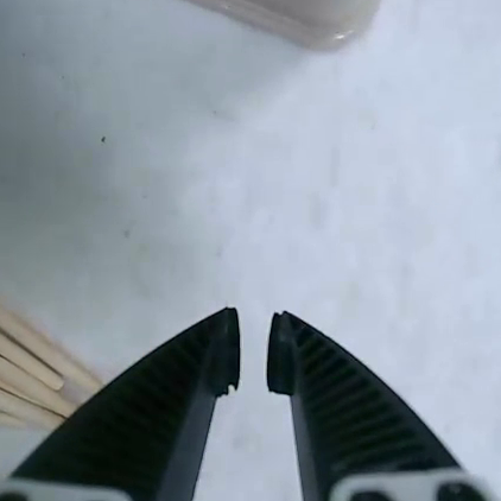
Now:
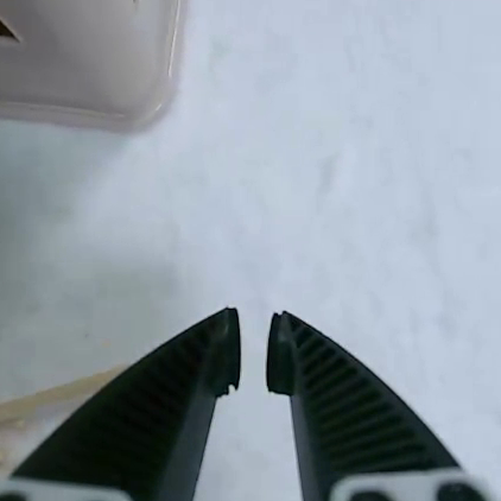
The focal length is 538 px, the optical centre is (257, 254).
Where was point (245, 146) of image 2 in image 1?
[426, 101]
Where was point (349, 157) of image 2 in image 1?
out of view
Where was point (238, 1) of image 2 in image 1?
out of view
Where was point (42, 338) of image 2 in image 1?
[165, 243]
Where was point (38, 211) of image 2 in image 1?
[193, 110]
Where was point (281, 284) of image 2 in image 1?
[423, 255]
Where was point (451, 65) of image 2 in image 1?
out of view
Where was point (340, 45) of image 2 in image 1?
out of view
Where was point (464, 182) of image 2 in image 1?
out of view
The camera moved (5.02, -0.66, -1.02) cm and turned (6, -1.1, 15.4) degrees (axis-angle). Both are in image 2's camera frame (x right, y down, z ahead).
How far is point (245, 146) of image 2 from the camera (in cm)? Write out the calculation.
Same point in image 1: (426, 101)
Lens distortion: small
Without the rotation = (426, 101) rotated by (-6, 1.1, -15.4) degrees = (394, 120)
Shift in x = 394 - 245 = 149 px
Pixels from centre = 394 - 257 = 137 px
Depth = (focal length * move right - pixels from centre * move ahead) / shift = (538 * 5.02 - 137 * (-1.02)) / 149 = (2700.76 - (-139.74)) / 149 = 2840.5 / 149 = 19.1 cm
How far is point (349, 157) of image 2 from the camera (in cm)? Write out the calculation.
Same point in image 1: out of view, so can't triangulate
Depth: about 19.0 cm
